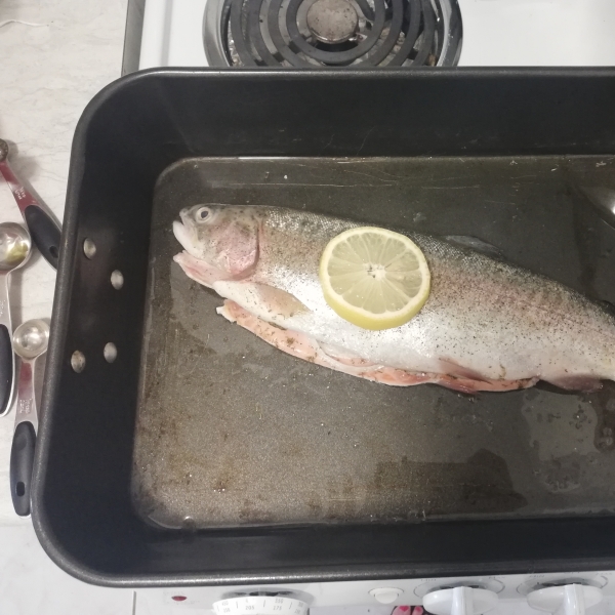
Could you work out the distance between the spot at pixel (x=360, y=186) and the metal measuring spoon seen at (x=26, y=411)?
28.7cm.

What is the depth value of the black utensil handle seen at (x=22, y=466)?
50.9cm.

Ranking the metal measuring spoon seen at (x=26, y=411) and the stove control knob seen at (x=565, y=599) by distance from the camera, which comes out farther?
The metal measuring spoon.

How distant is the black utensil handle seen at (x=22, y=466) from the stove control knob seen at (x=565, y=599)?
34.3cm.

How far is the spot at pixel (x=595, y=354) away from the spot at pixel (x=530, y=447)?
7.7cm.

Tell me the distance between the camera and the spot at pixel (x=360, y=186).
58.9cm.

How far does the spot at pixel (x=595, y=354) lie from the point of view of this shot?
52.6cm.

